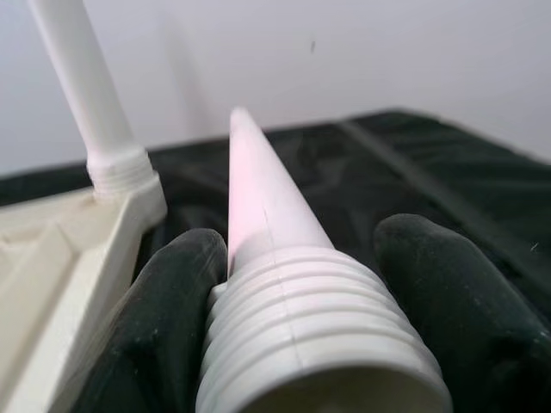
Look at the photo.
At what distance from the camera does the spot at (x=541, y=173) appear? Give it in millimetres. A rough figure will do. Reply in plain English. From where the picture was taken, the spot at (x=541, y=173) is about 272 mm away.
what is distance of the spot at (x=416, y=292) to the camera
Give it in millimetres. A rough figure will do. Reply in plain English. The distance between the camera and the spot at (x=416, y=292) comes out to 73 mm.
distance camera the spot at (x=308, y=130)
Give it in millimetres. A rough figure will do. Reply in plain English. The depth of the spot at (x=308, y=130) is 448 mm.
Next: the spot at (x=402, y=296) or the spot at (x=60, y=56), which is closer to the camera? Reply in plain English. Comparing the spot at (x=402, y=296) and the spot at (x=60, y=56), the smaller distance from the camera belongs to the spot at (x=402, y=296).
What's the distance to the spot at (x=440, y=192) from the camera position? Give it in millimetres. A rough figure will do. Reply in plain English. The spot at (x=440, y=192) lies at roughly 271 mm from the camera.
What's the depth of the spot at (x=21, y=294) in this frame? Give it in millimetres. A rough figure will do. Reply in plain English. The spot at (x=21, y=294) has a depth from the camera of 210 mm.
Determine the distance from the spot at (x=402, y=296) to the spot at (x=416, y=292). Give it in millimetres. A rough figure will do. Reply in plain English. The real-world distance between the spot at (x=402, y=296) and the spot at (x=416, y=292) is approximately 5 mm.
